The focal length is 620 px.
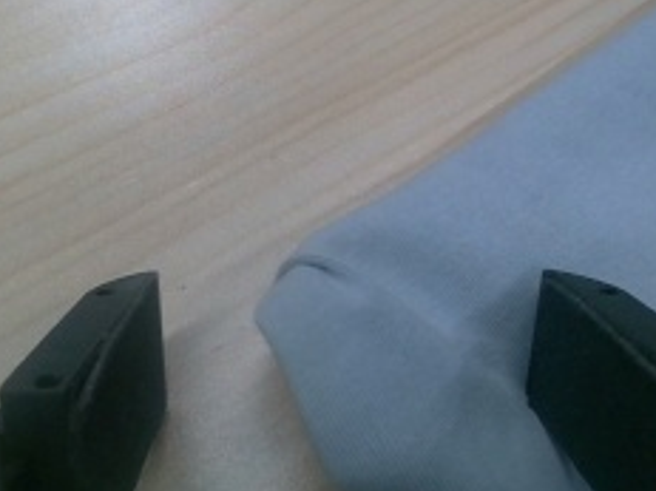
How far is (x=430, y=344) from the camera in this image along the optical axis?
0.085m

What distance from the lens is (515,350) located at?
0.309 feet

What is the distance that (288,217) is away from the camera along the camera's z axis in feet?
0.411

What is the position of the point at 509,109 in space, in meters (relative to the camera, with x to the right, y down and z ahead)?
(0.040, -0.030, 0.142)

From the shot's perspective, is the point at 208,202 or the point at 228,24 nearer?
the point at 208,202

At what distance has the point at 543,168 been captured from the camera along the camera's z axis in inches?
4.60

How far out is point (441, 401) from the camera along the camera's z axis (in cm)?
8.1

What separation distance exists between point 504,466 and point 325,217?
62mm

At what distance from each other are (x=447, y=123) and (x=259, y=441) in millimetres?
81

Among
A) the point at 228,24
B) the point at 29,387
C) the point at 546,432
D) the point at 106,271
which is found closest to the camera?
the point at 29,387

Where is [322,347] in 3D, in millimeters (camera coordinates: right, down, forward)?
(-1, 13, 81)

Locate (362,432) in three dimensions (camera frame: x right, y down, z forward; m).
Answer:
(0.004, 0.024, 0.077)

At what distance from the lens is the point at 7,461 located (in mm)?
63

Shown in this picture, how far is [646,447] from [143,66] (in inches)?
4.91

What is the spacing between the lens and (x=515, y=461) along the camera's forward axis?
8.2 centimetres

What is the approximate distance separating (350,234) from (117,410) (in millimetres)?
42

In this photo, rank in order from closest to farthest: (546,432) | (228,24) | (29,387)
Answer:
(29,387) < (546,432) < (228,24)

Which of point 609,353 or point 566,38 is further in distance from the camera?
point 566,38

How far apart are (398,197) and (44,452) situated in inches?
2.55

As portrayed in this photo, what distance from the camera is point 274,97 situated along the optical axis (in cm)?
14.1

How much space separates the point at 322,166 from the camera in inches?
5.20

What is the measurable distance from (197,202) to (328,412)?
0.062 meters
